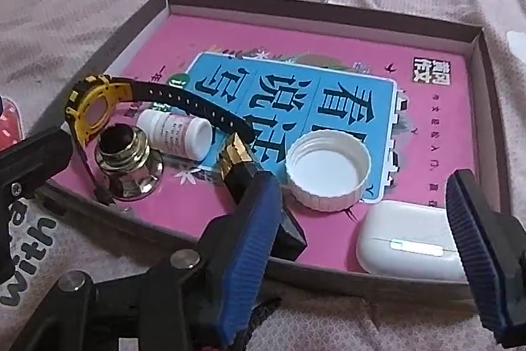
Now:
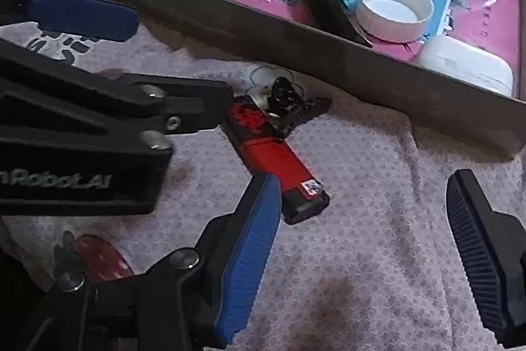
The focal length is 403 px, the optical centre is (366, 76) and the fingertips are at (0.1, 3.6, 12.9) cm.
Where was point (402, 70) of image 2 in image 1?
[344, 276]
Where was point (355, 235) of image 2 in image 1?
out of view
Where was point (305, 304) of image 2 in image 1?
out of view
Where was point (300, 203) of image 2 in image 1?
out of view
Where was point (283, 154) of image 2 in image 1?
out of view
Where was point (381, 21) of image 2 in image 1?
[315, 198]
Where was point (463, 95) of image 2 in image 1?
[414, 286]
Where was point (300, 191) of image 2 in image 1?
out of view
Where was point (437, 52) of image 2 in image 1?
[380, 232]
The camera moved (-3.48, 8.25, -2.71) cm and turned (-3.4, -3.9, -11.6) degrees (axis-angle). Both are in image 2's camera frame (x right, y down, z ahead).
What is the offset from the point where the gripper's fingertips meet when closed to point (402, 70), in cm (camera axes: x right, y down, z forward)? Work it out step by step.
In image 1: (344, 276)
Lens distortion: too large to triangulate
Estimated depth ≈ 20.4 cm
Right of the camera = (x − centre x) × depth / focal length = (402 − 366) × 20.4 / 403 = 1.8 cm
Down from the camera = (y − centre y) × depth / focal length = (70 − 76) × 20.4 / 403 = -0.3 cm
Offset = (right, down, depth) − fingertips = (1.8, -0.3, 20.4) − (0.1, 3.6, 12.9) = (1.7, -3.9, 7.5) cm
Is that point where the fingertips would close? no
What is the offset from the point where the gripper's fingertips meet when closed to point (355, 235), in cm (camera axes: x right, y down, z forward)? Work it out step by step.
In image 1: out of view, so can't triangulate
Estimated depth ≈ 17.3 cm
Right of the camera ≈ -0.5 cm
Down from the camera ≈ 7.2 cm
Offset = (right, down, depth) − fingertips = (-0.5, 7.2, 17.3) − (0.1, 3.6, 12.9) = (-0.6, 3.6, 4.4) cm
Is that point where the fingertips would close? no
